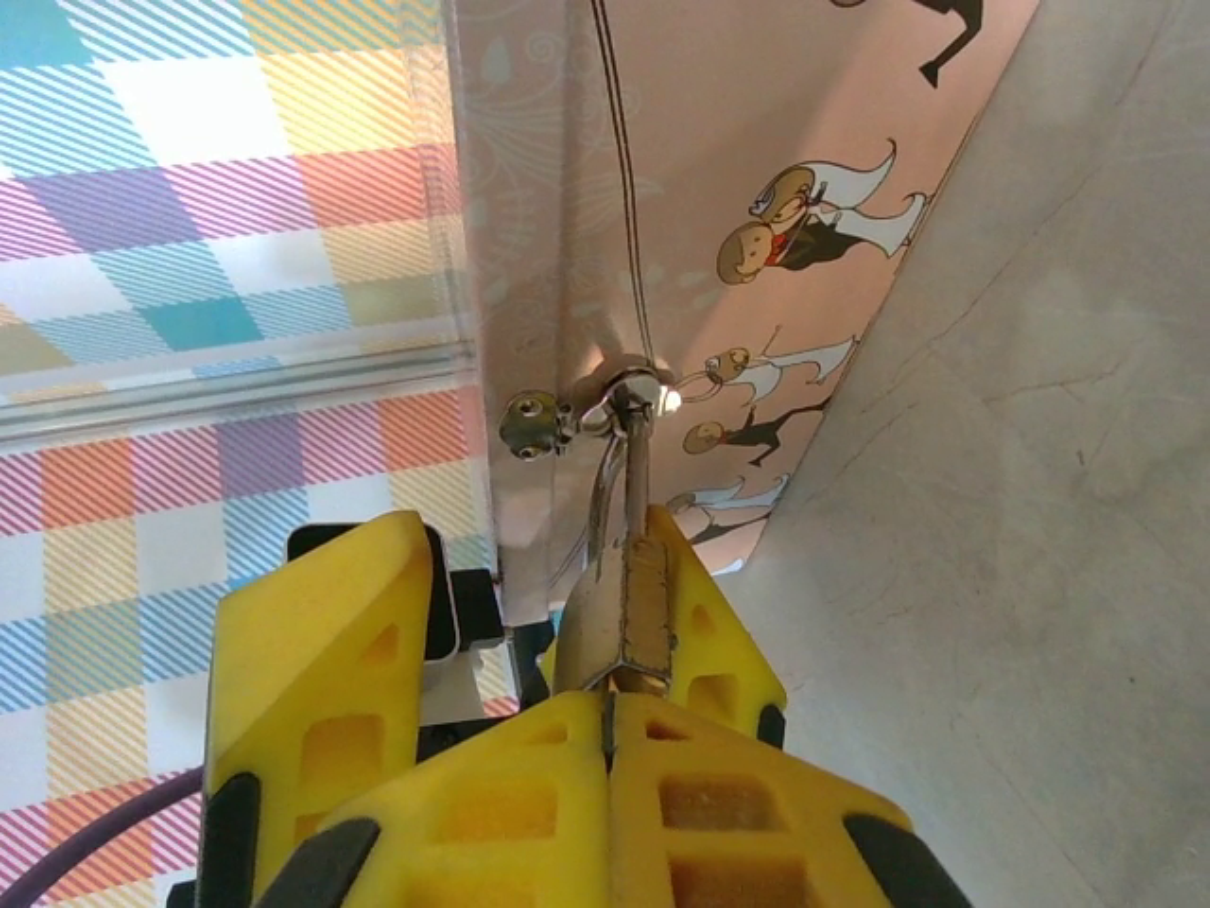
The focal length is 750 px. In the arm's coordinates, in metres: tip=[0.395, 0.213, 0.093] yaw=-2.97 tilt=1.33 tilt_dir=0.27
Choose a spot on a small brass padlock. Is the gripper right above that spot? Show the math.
Small brass padlock: at (645, 602)
Where the gripper would land: (1142, 618)
Gap right in the image ≈ -0.020 m
Gap up in the image ≈ 0.002 m
Image right, in the arm's axes = (cos(yaw), sin(yaw)) = (cos(-2.97), sin(-2.97)) = (-0.985, -0.171)
Image up, in the arm's axes = (-sin(yaw), cos(yaw)) = (0.171, -0.985)
Move = gap right * image right + gap up * image up = -0.020 * (-0.985, -0.171) + 0.002 * (0.171, -0.985) = (0.020, 0.001) m
Goal = tip + move = (0.395, 0.213) + (0.020, 0.001) = (0.415, 0.214) m
Length of the move = sqrt(0.020^2 + 0.001^2) = 0.02002 m
Lined up (within 0.02 m)? 0.02002 >= 0.02, so no
